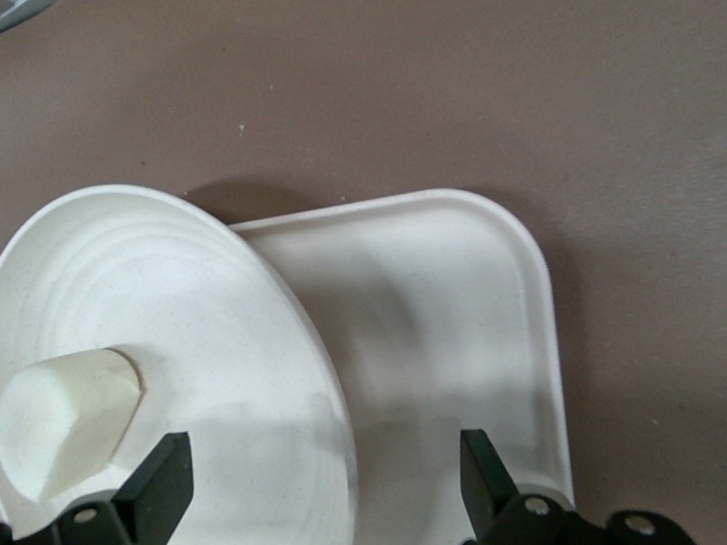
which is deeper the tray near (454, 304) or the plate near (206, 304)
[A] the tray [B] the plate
B
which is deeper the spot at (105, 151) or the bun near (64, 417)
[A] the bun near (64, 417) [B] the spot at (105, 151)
B
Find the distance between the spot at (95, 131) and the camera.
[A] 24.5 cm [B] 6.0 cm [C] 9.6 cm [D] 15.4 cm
A
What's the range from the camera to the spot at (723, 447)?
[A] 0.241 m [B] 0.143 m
B
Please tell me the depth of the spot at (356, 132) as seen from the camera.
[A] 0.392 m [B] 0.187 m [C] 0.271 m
B
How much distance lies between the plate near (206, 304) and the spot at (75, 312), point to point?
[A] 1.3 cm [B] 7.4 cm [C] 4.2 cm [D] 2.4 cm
B
